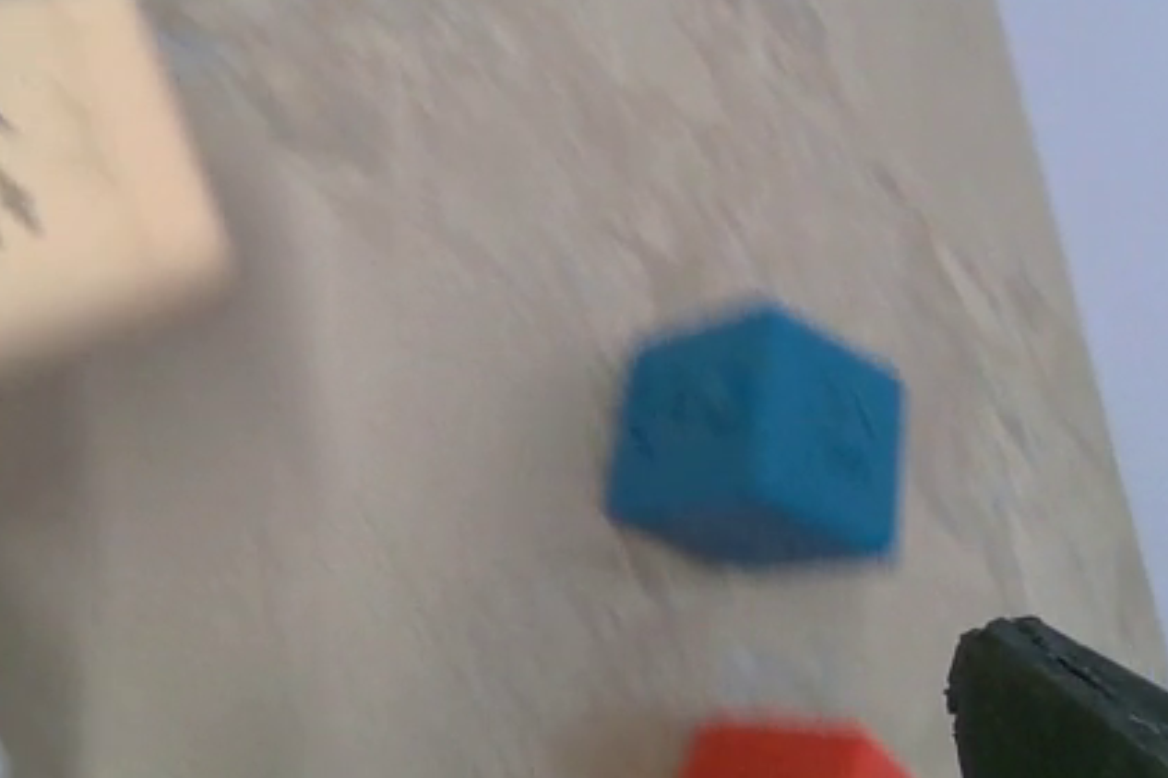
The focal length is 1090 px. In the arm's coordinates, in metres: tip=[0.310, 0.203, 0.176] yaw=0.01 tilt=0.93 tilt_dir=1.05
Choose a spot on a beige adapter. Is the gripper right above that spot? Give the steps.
Beige adapter: at (6, 189)
Going straight down, the gripper lands at: (13, 660)
Error right in the image: about -0.029 m
Error up in the image: about 0.068 m
Image right, in the arm's axes = (cos(yaw), sin(yaw)) = (cos(0.01), sin(0.01)) = (1.000, 0.010)
Image up, in the arm's axes = (-sin(yaw), cos(yaw)) = (-0.010, 1.000)
Move = error right * image right + error up * image up = -0.029 * (1.000, 0.010) + 0.068 * (-0.010, 1.000) = (-0.030, 0.068) m
Goal = tip + move = (0.310, 0.203) + (-0.030, 0.068) = (0.280, 0.271) m
Length of the move = sqrt((-0.030)^2 + 0.068^2) = 0.074 m
Lined up (within 0.02 m)? 0.074 >= 0.02, so no
